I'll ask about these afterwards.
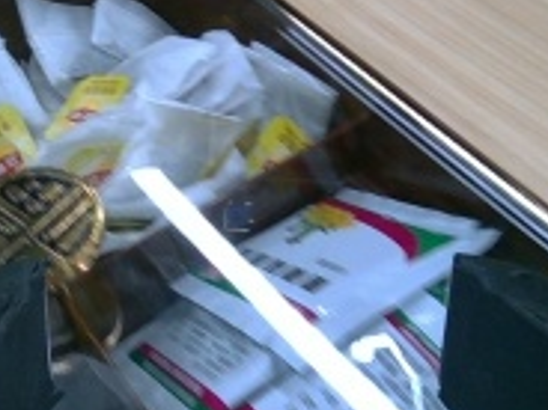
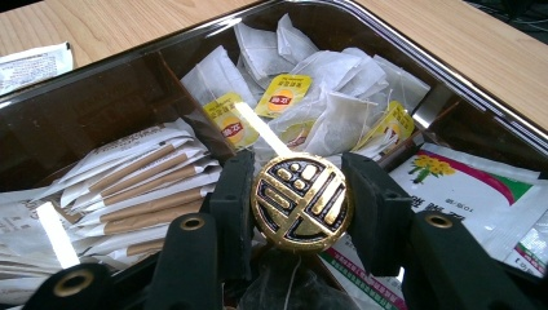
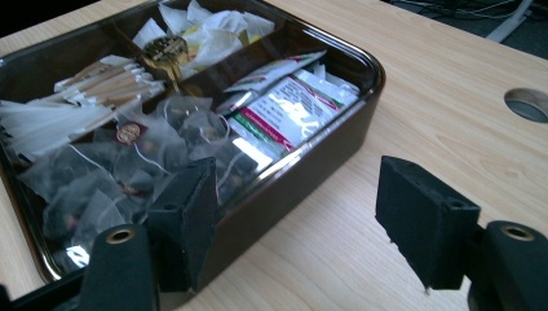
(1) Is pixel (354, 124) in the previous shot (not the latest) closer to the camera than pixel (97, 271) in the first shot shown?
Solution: yes
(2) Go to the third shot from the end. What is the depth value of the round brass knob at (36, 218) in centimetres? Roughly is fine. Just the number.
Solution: 15
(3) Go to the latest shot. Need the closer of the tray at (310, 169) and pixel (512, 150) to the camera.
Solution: tray at (310, 169)
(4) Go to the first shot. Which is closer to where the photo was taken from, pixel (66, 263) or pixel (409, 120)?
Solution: pixel (66, 263)
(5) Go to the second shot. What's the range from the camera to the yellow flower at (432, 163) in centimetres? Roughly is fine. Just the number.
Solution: 16
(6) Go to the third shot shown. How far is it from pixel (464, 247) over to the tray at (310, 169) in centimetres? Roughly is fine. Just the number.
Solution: 12
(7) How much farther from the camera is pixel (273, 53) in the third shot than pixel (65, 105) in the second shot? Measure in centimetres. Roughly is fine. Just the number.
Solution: 13
